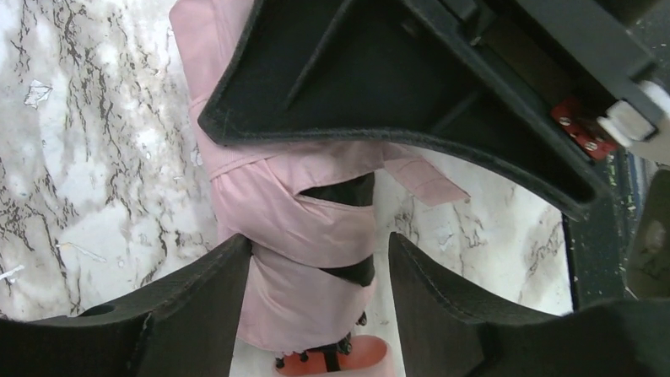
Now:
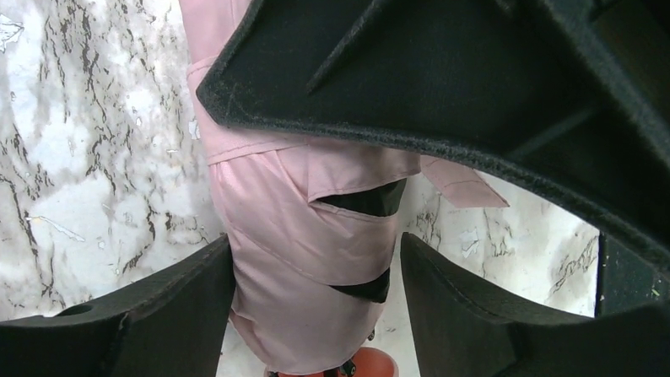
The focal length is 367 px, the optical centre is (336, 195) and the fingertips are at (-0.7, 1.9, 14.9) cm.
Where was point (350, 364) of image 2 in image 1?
[346, 342]
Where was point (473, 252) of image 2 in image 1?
[450, 245]
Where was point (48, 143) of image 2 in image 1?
[73, 180]
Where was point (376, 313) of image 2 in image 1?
[364, 298]
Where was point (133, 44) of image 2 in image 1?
[141, 93]
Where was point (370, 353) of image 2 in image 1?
[364, 339]
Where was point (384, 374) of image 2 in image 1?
[378, 351]
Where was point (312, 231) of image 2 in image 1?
[299, 221]
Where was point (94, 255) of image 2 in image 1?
[114, 273]
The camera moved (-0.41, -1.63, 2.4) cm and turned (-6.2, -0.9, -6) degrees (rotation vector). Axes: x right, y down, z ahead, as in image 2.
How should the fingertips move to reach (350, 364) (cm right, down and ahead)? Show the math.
In image 1: (346, 342)
Lens distortion: small
With the camera's turn undone = (346, 342) rotated by (6.2, 0.9, 6) degrees = (338, 298)
Parallax in y = 298 - 364 = -66 px
Pixels from centre = 298 - 195 = 103 px
Depth = (focal length * move down - pixels from centre * move ahead) / parallax = (367 * (-1.63) - 103 * 2.4) / (-66) = (-598.21 - 247.2) / (-66) = -845.41 / (-66) = 12.8 cm
Right of the camera = (x - centre x) * depth / focal length = (350 - 336) * 12.8 / 367 = 0.5 cm
Down from the camera = (y - centre y) * depth / focal length = (364 - 195) * 12.8 / 367 = 5.9 cm
Offset = (right, down, depth) - fingertips = (0.5, 5.9, 12.8) - (-0.7, 1.9, 14.9) = (1.2, 4.0, -2.1) cm
Is that point where the fingertips would close? maybe
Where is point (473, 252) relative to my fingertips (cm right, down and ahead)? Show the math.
In image 1: (450, 245)
Lens distortion: small
With the camera's turn undone = (450, 245) rotated by (6.2, 0.9, 6) degrees = (451, 217)
Parallax in y = 217 - 252 = -35 px
Pixels from centre = 217 - 195 = 22 px
Depth = (focal length * move down - pixels from centre * move ahead) / parallax = (367 * (-1.63) - 22 * 2.4) / (-35) = (-598.21 - 52.8) / (-35) = -651.01 / (-35) = 18.6 cm
Right of the camera = (x - centre x) * depth / focal length = (473 - 336) * 18.6 / 367 = 6.9 cm
Down from the camera = (y - centre y) * depth / focal length = (252 - 195) * 18.6 / 367 = 2.9 cm
Offset = (right, down, depth) - fingertips = (6.9, 2.9, 18.6) - (-0.7, 1.9, 14.9) = (7.6, 1.0, 3.7) cm
Is that point where the fingertips would close? no
